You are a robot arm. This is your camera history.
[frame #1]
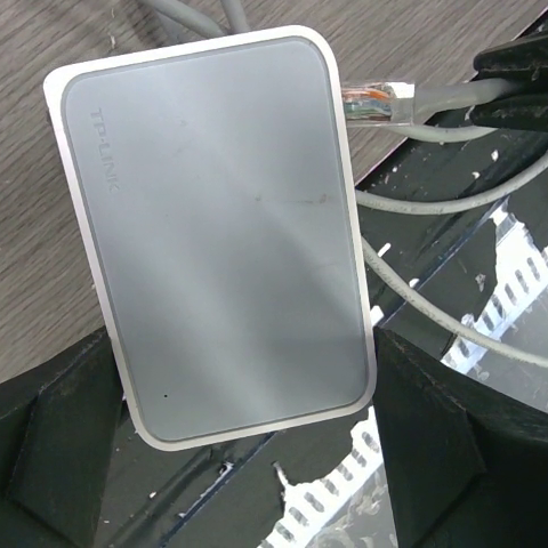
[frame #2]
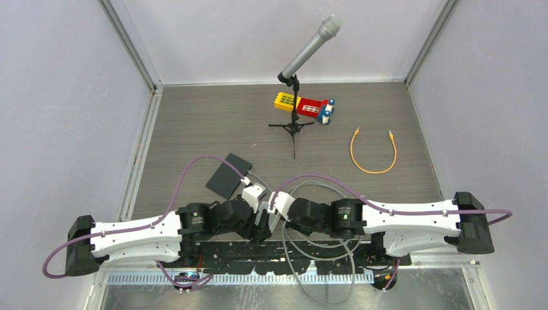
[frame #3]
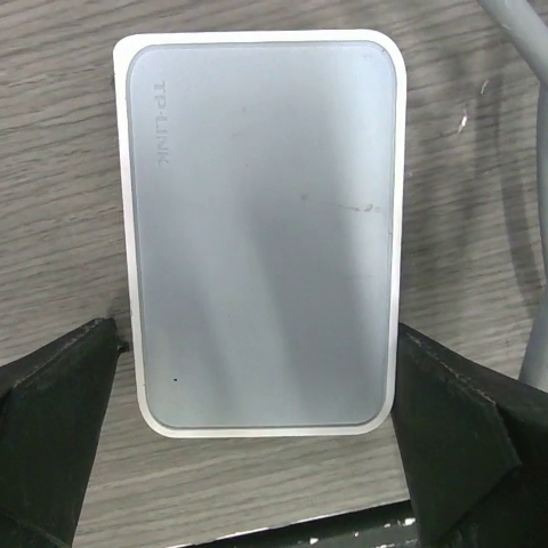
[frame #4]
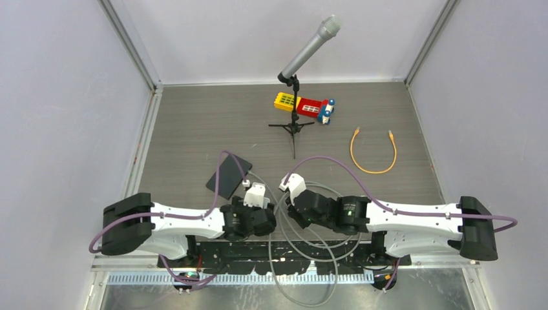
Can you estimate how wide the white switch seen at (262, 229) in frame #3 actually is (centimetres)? 6.7
